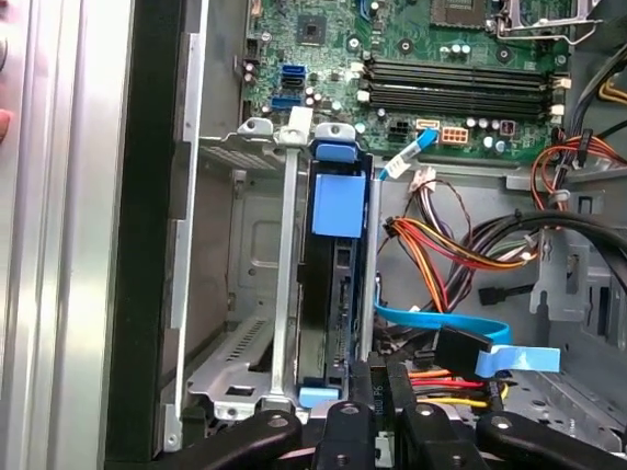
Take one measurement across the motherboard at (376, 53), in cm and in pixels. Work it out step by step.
Physical span ≈ 24.0 cm
Endpoints: (246, 53), (567, 53)
Span in the image = 567 - 246 = 321 px
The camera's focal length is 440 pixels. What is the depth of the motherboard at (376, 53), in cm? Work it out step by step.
Distance = focal length × physical span / span in the image = 440 × 24.0 / 321 = 32.9 cm
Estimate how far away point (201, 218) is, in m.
0.260
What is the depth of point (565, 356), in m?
0.306
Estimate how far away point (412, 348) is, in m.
0.271
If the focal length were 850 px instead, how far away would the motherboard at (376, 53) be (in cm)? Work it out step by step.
Distance = focal length × physical span / span in the image = 850 × 24.0 / 321 = 63.6 cm
